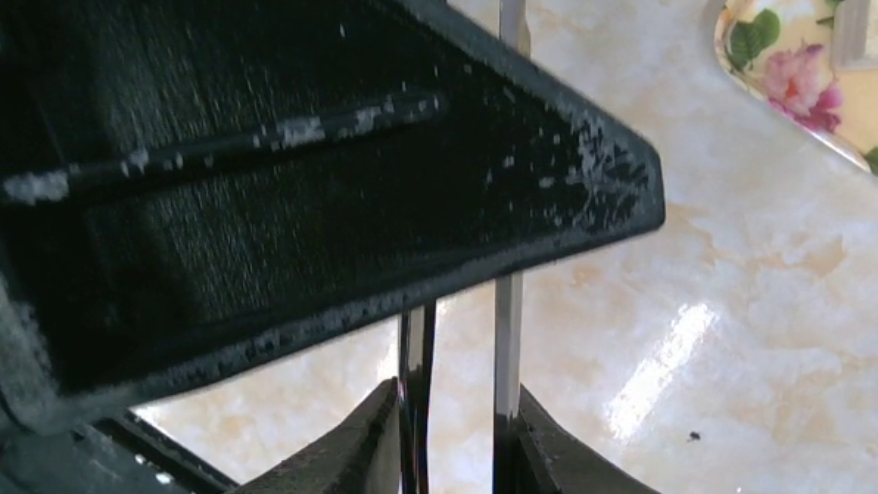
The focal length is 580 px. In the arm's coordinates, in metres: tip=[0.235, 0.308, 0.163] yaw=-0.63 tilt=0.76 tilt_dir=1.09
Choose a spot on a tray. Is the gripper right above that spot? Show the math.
Tray: at (875, 115)
Going straight down, the gripper lands at: (495, 315)
Offset right in the image ≈ 0.169 m
Offset up in the image ≈ 0.095 m
Image right, in the arm's axes = (cos(yaw), sin(yaw)) = (cos(-0.63), sin(-0.63)) = (0.808, -0.589)
Image up, in the arm's axes = (-sin(yaw), cos(yaw)) = (0.589, 0.808)
Move = offset right * image right + offset up * image up = 0.169 * (0.808, -0.589) + 0.095 * (0.589, 0.808) = (0.193, -0.023) m
Goal = tip + move = (0.235, 0.308) + (0.193, -0.023) = (0.428, 0.285) m
Distance to move = sqrt(0.193^2 + (-0.023)^2) = 0.194 m
Lined up (within 0.02 m)? 0.194 >= 0.02, so no
